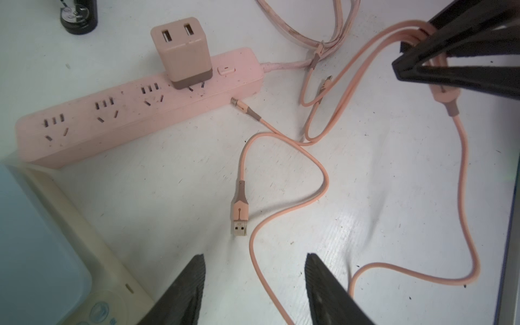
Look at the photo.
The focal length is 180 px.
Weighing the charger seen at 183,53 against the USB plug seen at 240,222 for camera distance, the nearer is the charger.
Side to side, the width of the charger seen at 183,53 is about 4.0 centimeters.
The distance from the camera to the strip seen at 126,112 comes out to 17.1 centimeters.
